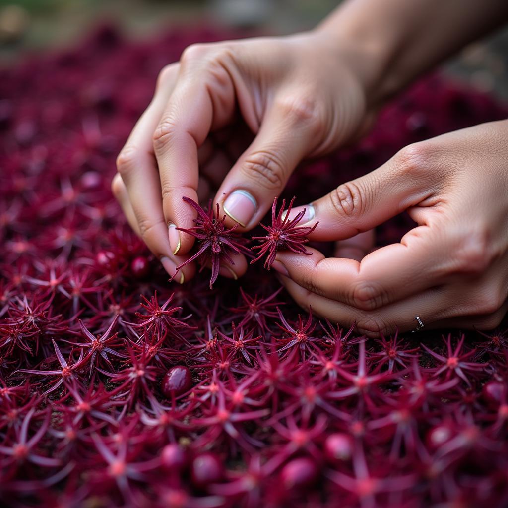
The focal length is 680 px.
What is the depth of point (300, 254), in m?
0.26
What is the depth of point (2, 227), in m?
0.34
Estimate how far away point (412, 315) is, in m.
0.26
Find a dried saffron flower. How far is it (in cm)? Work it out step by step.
Pixel: (212, 240)
Opposite edges: (188, 197), (216, 279)
Size in pixels = √((216 − 188)² + (279 − 197)²) = 87 px
True size ≈ 3.3 cm
Depth = focal length × true size / size in pixels = 680 × 3.3 / 87 = 25.8 cm
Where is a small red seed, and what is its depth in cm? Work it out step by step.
Pixel: (207, 470)
Opposite edges: (194, 484), (217, 457)
Size in pixels = √((217 − 194)² + (484 − 457)²) = 35 px
True size ≈ 1.2 cm
Depth = focal length × true size / size in pixels = 680 × 1.2 / 35 = 23.3 cm
